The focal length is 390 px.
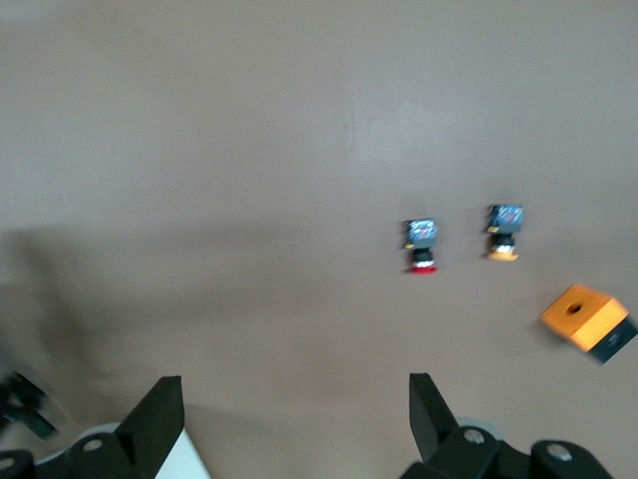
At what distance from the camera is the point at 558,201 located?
56.2 cm

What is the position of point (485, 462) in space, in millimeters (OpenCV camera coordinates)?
(40, 54, 94)

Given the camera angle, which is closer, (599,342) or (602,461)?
(599,342)

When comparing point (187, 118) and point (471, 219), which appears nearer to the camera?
point (187, 118)

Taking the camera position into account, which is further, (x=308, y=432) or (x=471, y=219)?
(x=308, y=432)

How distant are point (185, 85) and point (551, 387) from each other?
2.347 feet

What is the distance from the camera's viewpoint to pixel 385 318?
1.911 ft

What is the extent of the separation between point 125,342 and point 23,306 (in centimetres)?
15.3

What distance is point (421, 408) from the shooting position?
0.131m

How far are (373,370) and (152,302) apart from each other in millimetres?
349

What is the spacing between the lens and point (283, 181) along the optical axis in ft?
1.781

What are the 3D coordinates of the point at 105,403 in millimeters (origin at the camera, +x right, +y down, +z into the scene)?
(-333, 250, 588)

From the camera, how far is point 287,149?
0.535 meters

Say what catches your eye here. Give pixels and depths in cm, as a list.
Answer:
- orange block (583, 315): 52.8 cm

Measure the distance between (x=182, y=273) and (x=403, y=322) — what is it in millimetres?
335

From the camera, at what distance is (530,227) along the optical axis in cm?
56.7

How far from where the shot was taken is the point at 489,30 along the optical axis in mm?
517

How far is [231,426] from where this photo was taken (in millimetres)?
603
